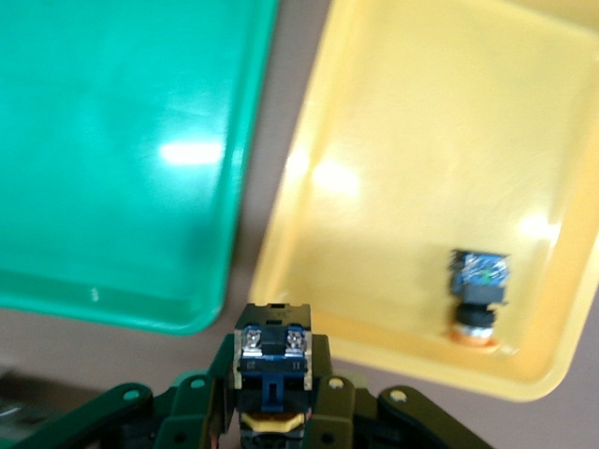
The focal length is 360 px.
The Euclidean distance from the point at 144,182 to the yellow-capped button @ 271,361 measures 20.8cm.
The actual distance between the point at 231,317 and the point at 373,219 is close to 14.1cm.
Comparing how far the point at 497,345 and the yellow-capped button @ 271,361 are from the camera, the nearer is the yellow-capped button @ 271,361.
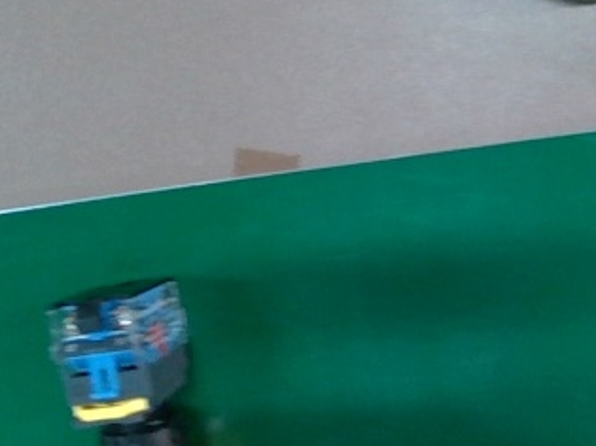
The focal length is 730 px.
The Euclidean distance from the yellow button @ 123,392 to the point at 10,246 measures 7.8cm.
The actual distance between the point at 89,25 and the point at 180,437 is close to 18.8cm.
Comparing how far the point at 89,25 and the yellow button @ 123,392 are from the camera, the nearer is the yellow button @ 123,392.
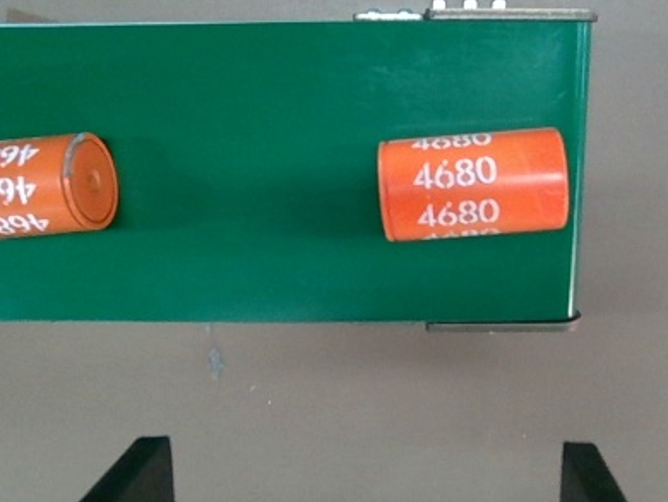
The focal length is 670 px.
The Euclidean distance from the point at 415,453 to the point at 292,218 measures 20.0cm.
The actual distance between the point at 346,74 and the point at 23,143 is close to 14.6cm.
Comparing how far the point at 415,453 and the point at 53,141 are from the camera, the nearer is the point at 53,141.
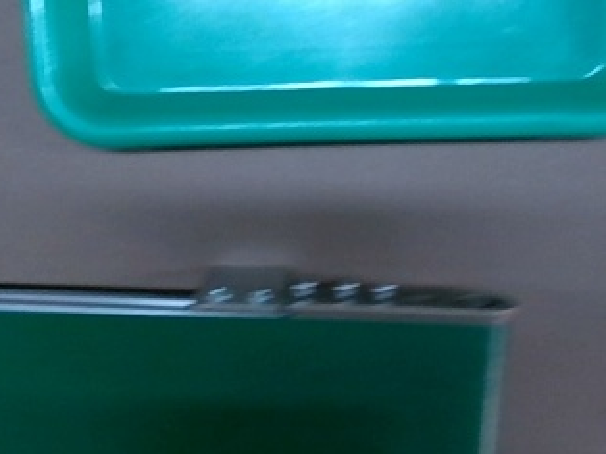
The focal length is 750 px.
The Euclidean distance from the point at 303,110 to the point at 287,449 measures 13.2cm.
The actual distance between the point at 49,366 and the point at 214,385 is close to 6.1cm.
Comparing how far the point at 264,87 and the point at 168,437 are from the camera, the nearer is the point at 168,437.
